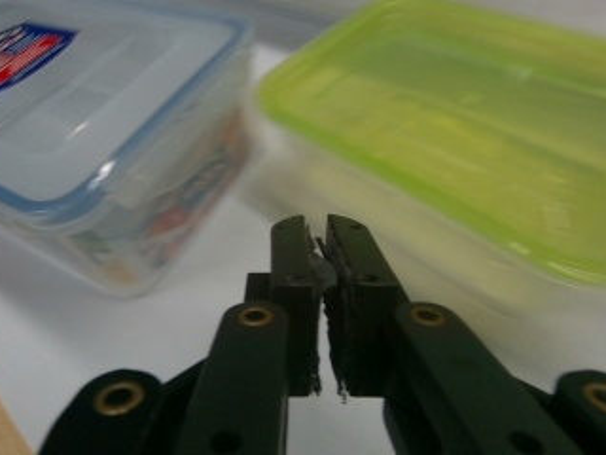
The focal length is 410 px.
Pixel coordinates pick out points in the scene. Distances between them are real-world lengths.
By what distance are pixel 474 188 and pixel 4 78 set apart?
0.711 feet

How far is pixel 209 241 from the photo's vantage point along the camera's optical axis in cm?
19.6

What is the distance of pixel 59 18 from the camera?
7.90 inches

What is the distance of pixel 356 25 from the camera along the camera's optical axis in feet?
0.664

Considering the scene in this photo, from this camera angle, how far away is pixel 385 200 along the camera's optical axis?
0.648 ft

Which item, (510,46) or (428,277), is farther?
(510,46)

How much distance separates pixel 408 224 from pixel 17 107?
17.2cm

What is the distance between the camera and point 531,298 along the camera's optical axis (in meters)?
0.161

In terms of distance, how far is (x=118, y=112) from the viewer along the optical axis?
0.508 feet

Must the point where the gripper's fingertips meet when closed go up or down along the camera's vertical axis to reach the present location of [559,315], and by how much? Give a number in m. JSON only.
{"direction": "down", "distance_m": 0.024}

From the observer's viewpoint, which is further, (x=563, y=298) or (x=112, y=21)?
(x=112, y=21)

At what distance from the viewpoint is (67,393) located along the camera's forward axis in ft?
0.524

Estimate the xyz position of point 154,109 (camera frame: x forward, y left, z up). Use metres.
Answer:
(0.153, 0.057, 0.045)

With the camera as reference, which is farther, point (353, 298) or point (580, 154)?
point (580, 154)

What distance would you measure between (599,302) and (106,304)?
200 millimetres

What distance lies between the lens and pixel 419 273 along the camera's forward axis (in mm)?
173

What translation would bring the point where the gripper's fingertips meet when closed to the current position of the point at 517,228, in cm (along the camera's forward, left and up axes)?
(1.1, -6.0, 0.8)

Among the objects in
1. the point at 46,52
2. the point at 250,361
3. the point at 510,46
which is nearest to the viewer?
the point at 250,361

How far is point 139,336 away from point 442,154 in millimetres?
166

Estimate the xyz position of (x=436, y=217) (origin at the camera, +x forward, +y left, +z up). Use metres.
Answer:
(0.136, -0.043, 0.003)

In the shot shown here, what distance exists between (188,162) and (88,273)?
70 mm

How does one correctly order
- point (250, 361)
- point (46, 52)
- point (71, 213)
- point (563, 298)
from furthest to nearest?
1. point (46, 52)
2. point (563, 298)
3. point (71, 213)
4. point (250, 361)

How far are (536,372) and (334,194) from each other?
11.0 centimetres

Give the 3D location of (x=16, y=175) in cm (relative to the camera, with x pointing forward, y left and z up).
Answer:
(13.9, 10.1, 1.8)

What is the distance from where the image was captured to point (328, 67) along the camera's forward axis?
0.191 meters

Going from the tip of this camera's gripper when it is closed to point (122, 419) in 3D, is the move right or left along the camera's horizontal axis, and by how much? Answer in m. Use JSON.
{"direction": "left", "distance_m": 0.026}

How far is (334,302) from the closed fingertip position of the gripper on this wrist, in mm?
29
